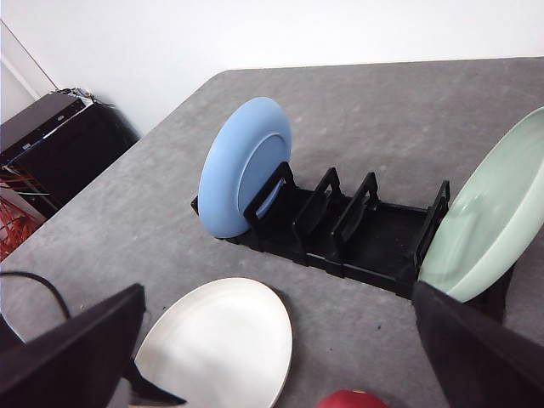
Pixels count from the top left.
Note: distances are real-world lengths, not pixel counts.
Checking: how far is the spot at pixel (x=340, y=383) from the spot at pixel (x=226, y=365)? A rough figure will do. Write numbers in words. thirteen centimetres
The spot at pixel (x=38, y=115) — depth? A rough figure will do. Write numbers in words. one hundred seventy centimetres
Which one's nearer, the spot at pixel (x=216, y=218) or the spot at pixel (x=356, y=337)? the spot at pixel (x=356, y=337)
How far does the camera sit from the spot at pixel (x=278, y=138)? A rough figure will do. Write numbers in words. fifty centimetres
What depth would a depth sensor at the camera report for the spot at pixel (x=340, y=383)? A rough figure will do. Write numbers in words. thirty-eight centimetres
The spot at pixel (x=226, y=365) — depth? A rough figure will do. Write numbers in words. forty-four centimetres
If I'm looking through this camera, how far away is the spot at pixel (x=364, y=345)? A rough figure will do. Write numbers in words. forty centimetres
